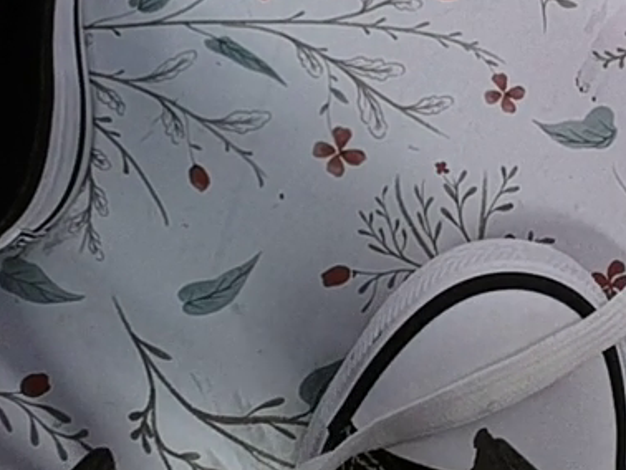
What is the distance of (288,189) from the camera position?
16.3 cm

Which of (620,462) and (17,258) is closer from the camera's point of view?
(620,462)

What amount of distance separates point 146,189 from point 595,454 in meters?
0.143

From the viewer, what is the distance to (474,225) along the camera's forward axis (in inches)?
6.26

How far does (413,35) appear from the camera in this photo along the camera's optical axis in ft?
0.545

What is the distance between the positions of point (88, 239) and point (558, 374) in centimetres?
13.5

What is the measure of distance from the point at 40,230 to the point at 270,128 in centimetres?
7.7

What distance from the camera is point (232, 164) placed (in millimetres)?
164

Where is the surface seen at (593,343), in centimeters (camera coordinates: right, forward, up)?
(6.3, 11.6, -2.5)

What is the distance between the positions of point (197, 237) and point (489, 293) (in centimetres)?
8.5

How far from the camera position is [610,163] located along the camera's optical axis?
0.159m

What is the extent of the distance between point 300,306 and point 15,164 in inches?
3.45

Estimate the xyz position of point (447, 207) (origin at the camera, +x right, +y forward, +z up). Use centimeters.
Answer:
(3.9, 16.0, 0.8)

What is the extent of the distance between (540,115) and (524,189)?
0.024 m

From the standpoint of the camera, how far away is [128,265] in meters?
0.163

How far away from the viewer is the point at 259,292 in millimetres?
160

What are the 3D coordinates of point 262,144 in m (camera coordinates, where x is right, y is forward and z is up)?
(-0.015, 0.165, 0.027)

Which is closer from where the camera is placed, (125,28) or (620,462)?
(620,462)

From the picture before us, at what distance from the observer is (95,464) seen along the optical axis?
0.086 m

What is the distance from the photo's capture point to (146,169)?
16.6 cm

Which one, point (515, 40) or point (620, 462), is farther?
point (515, 40)
